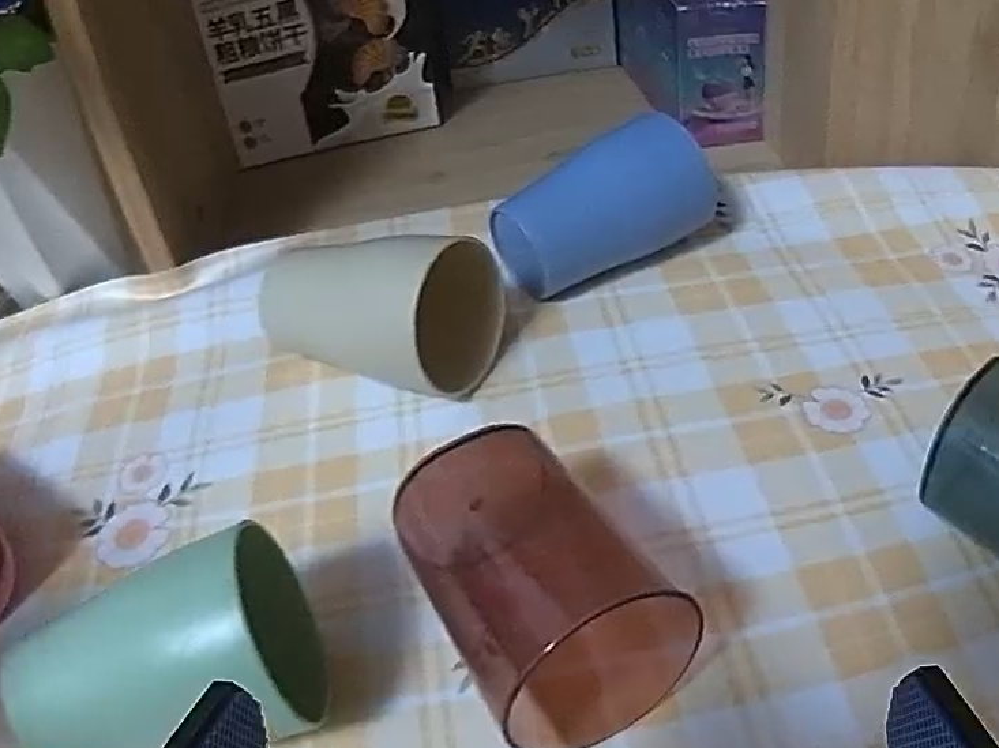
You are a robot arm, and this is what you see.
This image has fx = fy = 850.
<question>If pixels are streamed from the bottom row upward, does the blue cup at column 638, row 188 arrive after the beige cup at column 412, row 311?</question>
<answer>Yes.</answer>
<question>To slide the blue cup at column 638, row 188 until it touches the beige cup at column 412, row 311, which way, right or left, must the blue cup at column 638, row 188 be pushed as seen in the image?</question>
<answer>Left.</answer>
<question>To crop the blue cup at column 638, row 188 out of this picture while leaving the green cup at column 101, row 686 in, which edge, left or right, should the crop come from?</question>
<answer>Right.</answer>
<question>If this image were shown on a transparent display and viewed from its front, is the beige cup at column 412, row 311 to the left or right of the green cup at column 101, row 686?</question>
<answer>Right.</answer>
